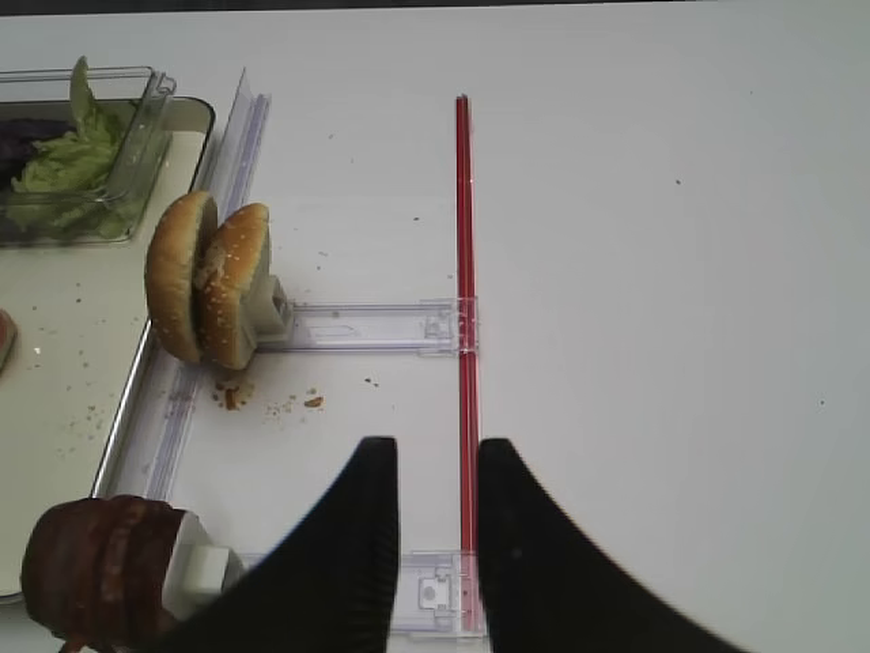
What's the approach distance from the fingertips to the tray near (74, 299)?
280 millimeters ahead.
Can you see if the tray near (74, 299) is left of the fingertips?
Yep.
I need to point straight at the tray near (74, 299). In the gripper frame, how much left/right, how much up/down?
You'd move 222 millimeters left and 80 millimeters down.
